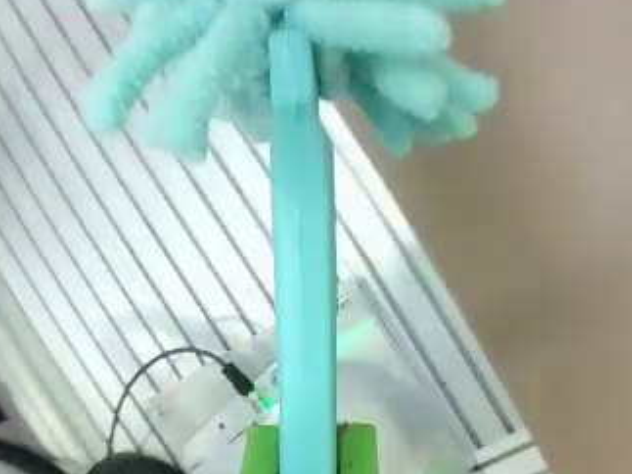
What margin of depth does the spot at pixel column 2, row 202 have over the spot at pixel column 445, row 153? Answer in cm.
26.1
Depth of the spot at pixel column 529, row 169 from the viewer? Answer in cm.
37.7
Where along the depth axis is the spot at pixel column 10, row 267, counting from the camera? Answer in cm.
66.1
